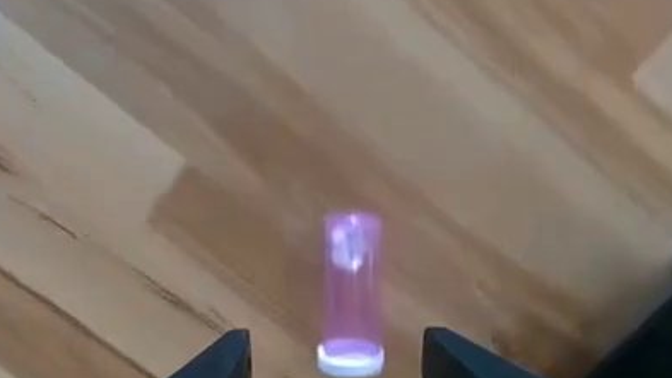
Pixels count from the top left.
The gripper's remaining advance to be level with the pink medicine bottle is 12.3 centimeters.
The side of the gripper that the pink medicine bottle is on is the right.
